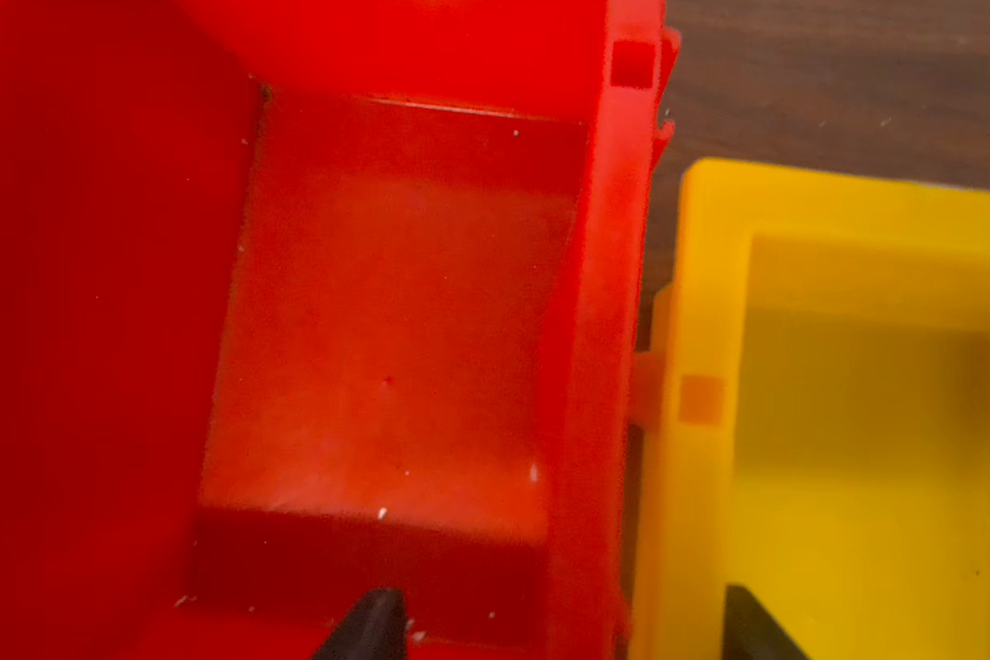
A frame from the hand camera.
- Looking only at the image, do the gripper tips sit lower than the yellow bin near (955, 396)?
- Yes.
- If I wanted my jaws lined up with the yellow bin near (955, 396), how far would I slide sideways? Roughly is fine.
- The sideways correction needed to align the end effector with the yellow bin near (955, 396) is 13 centimetres to the right.
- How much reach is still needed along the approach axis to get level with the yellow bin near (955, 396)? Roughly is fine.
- The yellow bin near (955, 396) lies ahead of the gripper tips, along the gripper axis, by 7 centimetres.
